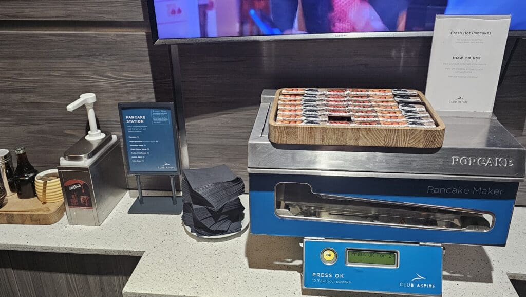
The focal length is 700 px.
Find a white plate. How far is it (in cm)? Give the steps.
Location: (242, 223)
Edge pixels: (194, 236), (248, 212)
Span in the image = sqrt((248 - 194)**2 + (236 - 212)**2) = 59 px
Real span ~ 15.7 cm
Depth = focal length * real span / span in the image = 700 * 15.7 / 59 = 186.3 cm
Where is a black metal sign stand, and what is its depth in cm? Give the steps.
Location: (175, 163)
Edge pixels: (146, 103), (161, 213)
Span in the image = sqrt((161 - 146)**2 + (213 - 103)**2) = 111 px
Real span ~ 29.8 cm
Depth = focal length * real span / span in the image = 700 * 29.8 / 111 = 187.9 cm
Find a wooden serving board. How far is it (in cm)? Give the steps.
Location: (358, 133)
Edge pixels: (269, 131), (443, 134)
Span in the image = sqrt((443 - 269)**2 + (134 - 131)**2) = 174 px
Real span ~ 36.1 cm
Depth = focal length * real span / span in the image = 700 * 36.1 / 174 = 145.2 cm
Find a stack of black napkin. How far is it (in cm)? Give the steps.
Location: (212, 201)
Edge pixels: (206, 168), (218, 234)
Span in the image = sqrt((218 - 206)**2 + (234 - 168)**2) = 67 px
Real span ~ 16.8 cm
Depth = focal length * real span / span in the image = 700 * 16.8 / 67 = 175.5 cm
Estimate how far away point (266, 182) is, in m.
1.523
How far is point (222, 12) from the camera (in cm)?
169.1
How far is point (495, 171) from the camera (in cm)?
145.6
